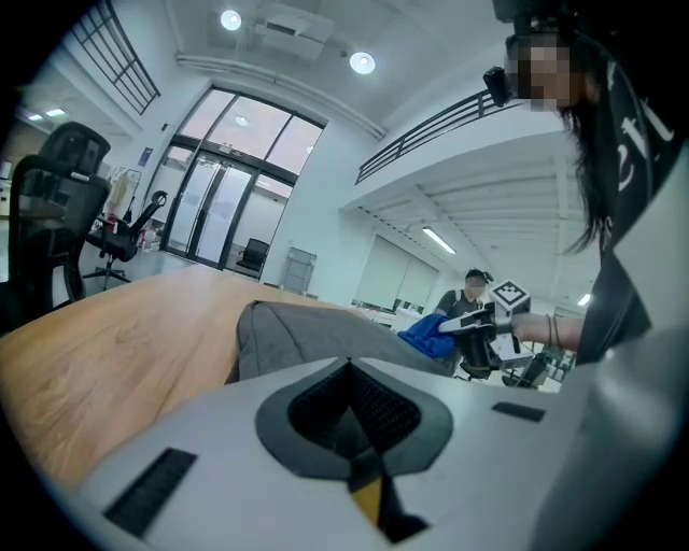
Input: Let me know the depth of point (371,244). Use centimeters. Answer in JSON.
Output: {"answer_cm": 441}
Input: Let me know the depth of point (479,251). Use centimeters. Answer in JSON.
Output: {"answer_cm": 332}
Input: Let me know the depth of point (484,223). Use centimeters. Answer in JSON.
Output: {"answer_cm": 227}
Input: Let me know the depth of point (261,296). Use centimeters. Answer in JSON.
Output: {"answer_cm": 65}
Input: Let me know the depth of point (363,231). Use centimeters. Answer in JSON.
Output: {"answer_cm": 426}
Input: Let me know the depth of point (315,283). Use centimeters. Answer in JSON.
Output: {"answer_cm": 397}
